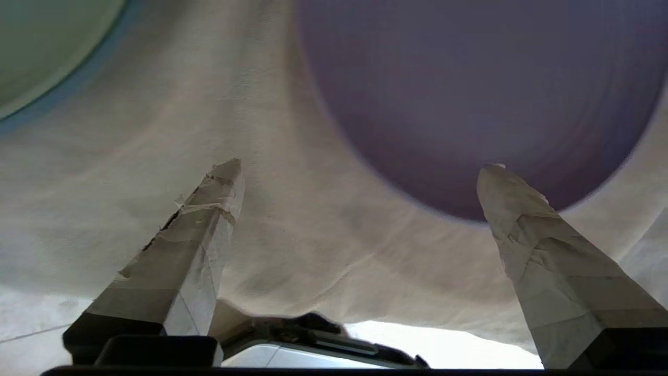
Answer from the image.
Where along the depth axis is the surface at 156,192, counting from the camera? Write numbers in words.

fourteen centimetres

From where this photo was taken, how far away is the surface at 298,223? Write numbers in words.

fifteen centimetres

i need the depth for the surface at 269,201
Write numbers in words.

fifteen centimetres

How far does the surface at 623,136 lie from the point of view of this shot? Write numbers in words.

seventeen centimetres

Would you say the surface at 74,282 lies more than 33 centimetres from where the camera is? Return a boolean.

false

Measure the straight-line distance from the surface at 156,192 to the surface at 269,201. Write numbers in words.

four centimetres

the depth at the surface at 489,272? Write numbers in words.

seventeen centimetres

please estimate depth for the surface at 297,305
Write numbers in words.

sixteen centimetres

